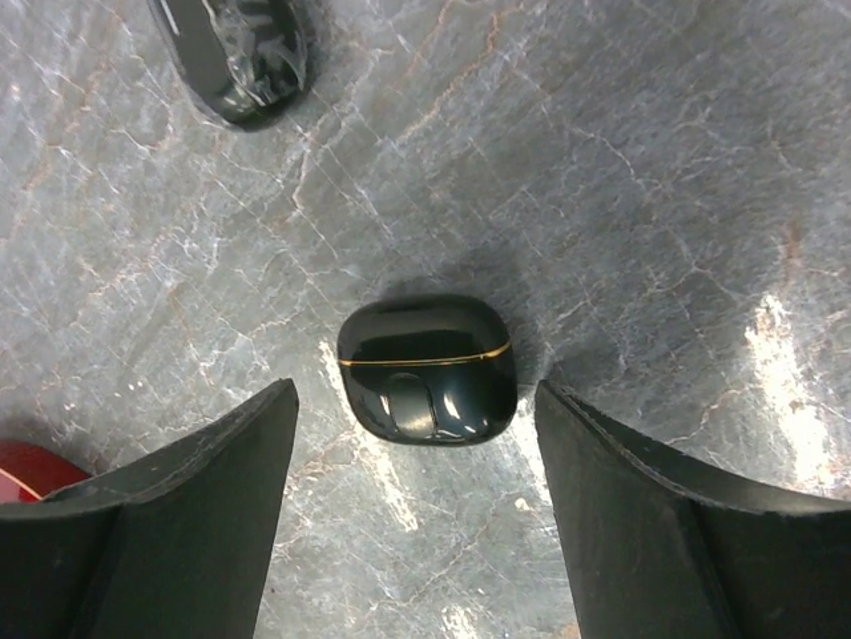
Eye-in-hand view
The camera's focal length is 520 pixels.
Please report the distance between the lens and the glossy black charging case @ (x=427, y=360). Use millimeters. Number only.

138

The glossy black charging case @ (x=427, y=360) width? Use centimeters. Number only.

5

